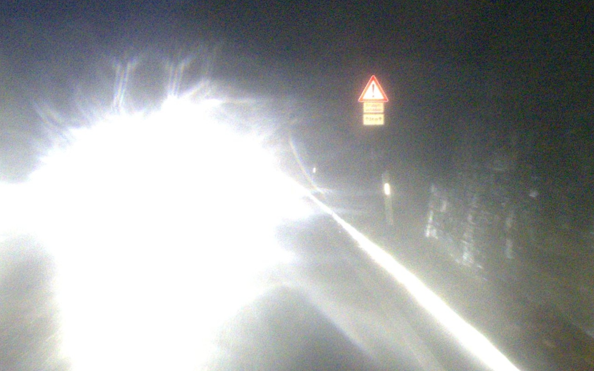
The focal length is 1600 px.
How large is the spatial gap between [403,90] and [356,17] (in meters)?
2.42

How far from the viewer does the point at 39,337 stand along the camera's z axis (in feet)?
41.9

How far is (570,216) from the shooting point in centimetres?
1311

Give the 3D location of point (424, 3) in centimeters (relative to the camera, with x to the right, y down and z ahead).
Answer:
(354, -505, 4435)

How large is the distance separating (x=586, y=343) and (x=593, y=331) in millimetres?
606

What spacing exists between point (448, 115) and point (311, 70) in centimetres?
402

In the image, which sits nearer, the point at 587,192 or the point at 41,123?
the point at 587,192

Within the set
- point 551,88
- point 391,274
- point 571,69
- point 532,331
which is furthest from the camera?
point 391,274

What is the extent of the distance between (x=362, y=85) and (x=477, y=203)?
25485mm

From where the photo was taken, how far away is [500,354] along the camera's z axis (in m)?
11.5

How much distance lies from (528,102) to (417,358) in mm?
4749

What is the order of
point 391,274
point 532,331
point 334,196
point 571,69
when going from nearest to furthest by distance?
1. point 532,331
2. point 571,69
3. point 391,274
4. point 334,196

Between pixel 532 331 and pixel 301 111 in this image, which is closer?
pixel 532 331

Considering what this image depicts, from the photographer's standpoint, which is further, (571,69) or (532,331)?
(571,69)

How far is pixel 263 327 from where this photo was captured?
13.7 metres

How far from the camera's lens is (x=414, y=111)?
44.6 m

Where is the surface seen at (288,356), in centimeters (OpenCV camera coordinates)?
(-6, 125, 1174)

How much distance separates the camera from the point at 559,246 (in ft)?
44.4

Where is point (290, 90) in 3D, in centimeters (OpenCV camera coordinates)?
(-17, -263, 4443)

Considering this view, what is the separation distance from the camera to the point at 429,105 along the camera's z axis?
146 feet

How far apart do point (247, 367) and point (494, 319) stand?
2756 mm

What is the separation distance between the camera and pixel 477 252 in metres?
19.1

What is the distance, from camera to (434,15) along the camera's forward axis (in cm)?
4879
